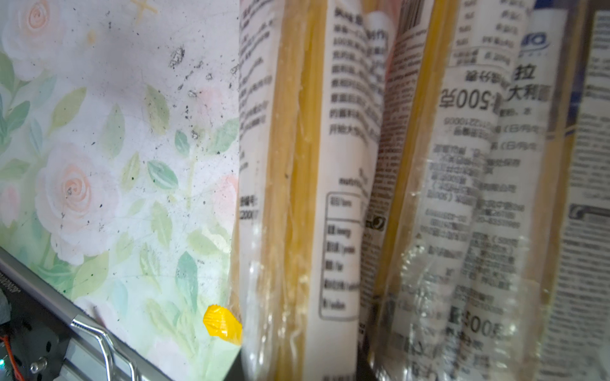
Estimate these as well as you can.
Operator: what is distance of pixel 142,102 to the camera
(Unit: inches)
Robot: about 7.5 inches
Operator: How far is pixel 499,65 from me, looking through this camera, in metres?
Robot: about 0.089 metres
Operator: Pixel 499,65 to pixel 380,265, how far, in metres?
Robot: about 0.095 metres
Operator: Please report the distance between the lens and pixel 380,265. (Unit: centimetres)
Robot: about 10.6 centimetres
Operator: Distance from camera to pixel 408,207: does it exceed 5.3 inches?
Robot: nope
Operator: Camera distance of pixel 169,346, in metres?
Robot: about 0.188 metres
